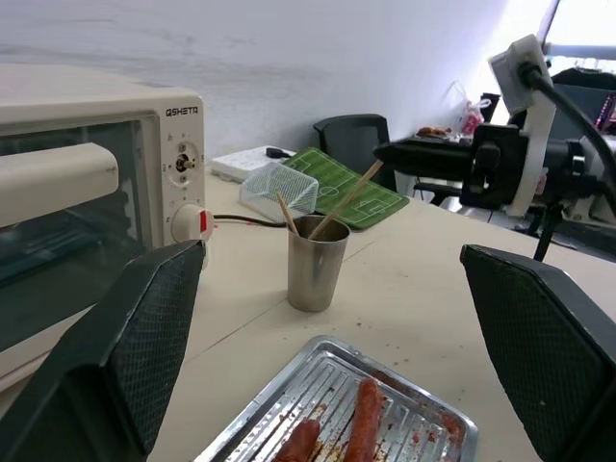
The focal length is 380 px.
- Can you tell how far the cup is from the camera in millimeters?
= 367
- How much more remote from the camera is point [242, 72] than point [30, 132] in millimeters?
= 587
